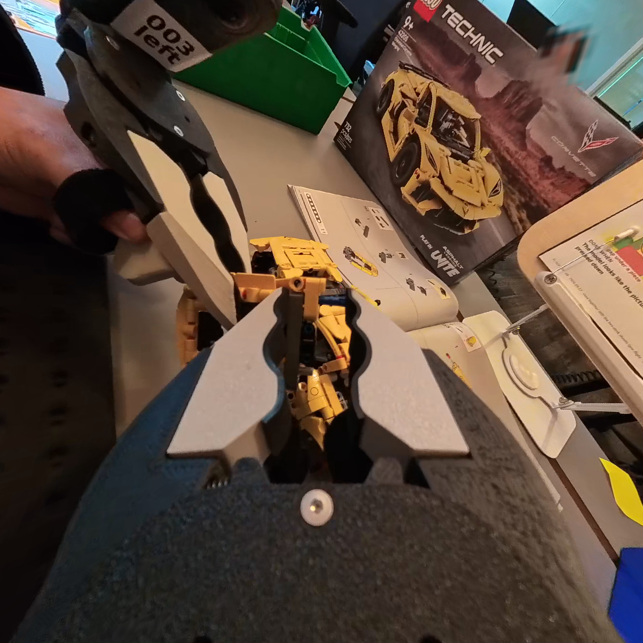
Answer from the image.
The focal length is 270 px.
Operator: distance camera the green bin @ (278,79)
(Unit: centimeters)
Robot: It's 43.4 centimetres away.
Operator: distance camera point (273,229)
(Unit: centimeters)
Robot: It's 34.0 centimetres away.
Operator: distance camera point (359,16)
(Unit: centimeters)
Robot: It's 100.6 centimetres away.
